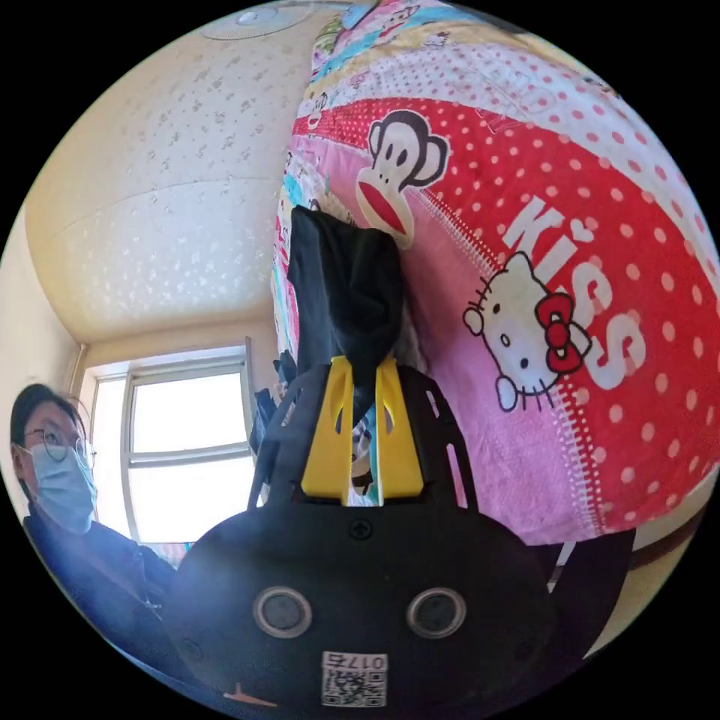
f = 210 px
Q1. Please determine whether point column 211, row 210 is closer to the camera than point column 298, row 424.
A1. nope

Q2. Does point column 530, row 248 appear deeper in the image than point column 235, row 403?
A2. nope

Q3. With point column 515, row 529 as zero, what's the depth of point column 198, row 322? Reply in plain English.
A3. Roughly 129.9 cm.

Q4. What's the camera's distance to point column 190, row 400? Reply in plain English.
A4. I'd say 131.4 cm.

Q5. How far would I have to move to get from point column 235, row 403 to point column 515, row 529 in a straight line? Reply in plain English.
A5. approx 168.5 cm

